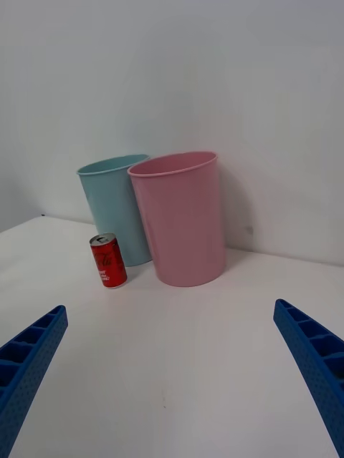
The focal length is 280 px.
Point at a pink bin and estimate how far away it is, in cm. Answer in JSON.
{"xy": [179, 207], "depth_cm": 46.3}
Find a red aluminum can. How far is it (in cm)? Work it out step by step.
Position in the image: (107, 256)
Opposite edges: (101, 234), (116, 286)
Apparent size = sqrt((116 - 101)**2 + (286 - 234)**2) = 54 px
Real size ~ 11.1 cm
Depth = focal length * real size / apparent size = 280 * 11.1 / 54 = 57.6 cm
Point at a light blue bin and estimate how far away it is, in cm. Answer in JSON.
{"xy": [111, 199], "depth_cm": 56.8}
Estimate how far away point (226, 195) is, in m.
0.584
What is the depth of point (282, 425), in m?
0.286
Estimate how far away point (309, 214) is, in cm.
50.1
